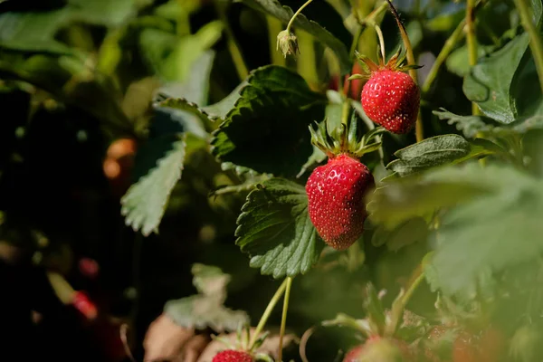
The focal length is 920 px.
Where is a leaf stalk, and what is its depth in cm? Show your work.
Position in the image: (284, 317)
Opposite edges: (279, 361), (290, 277)
Apparent size = sqrt((290 - 279)**2 + (361 - 277)**2) = 85 px
Real size ~ 3.8 cm
Depth = focal length * real size / apparent size = 920 * 3.8 / 85 = 41.1 cm
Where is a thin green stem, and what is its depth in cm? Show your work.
Position in the image: (443, 56)
Opposite edges: (422, 92), (464, 19)
Apparent size = sqrt((464 - 422)**2 + (92 - 19)**2) = 84 px
Real size ~ 4.0 cm
Depth = focal length * real size / apparent size = 920 * 4.0 / 84 = 43.8 cm
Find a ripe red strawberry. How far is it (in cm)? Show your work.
Position in the image: (338, 200)
Opposite edges: (336, 249), (341, 154)
Apparent size = sqrt((341 - 336)**2 + (249 - 154)**2) = 95 px
Real size ~ 3.9 cm
Depth = focal length * real size / apparent size = 920 * 3.9 / 95 = 37.8 cm
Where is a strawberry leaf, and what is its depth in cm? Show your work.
Position in the image: (270, 123)
Opposite edges: (240, 165), (302, 78)
Apparent size = sqrt((302 - 240)**2 + (165 - 78)**2) = 107 px
Real size ~ 4.9 cm
Depth = focal length * real size / apparent size = 920 * 4.9 / 107 = 42.1 cm
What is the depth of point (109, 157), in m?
0.573
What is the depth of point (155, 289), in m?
0.539
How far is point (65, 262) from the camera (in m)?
0.572
